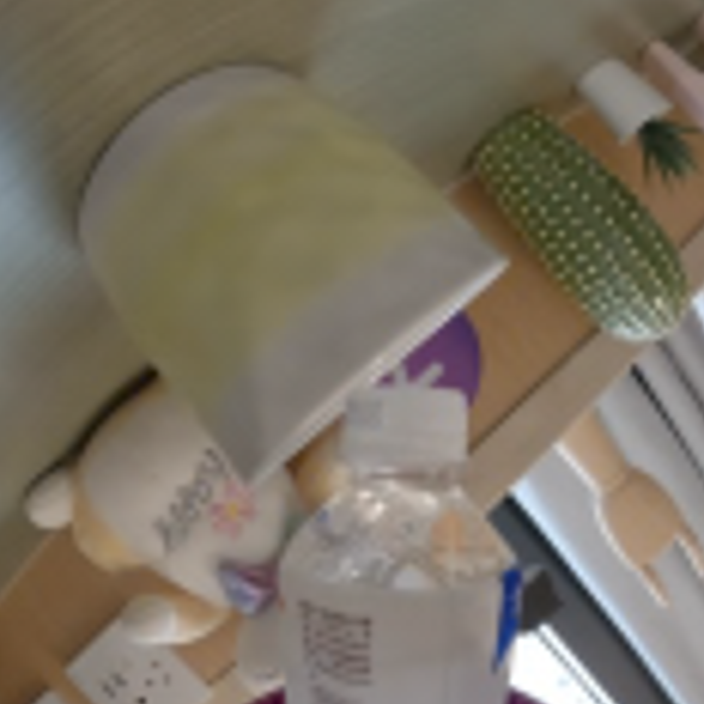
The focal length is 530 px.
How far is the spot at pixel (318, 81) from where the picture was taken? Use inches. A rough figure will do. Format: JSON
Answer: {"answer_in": 6}
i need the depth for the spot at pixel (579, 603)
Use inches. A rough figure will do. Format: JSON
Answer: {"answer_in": 33}
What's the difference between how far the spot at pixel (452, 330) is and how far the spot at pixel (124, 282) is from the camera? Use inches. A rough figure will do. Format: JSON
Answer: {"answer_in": 10}
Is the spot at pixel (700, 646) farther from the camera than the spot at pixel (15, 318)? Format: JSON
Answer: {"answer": true}
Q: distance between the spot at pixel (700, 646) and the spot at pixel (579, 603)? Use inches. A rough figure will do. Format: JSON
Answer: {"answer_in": 10}
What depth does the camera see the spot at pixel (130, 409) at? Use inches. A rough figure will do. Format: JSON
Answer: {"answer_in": 10}
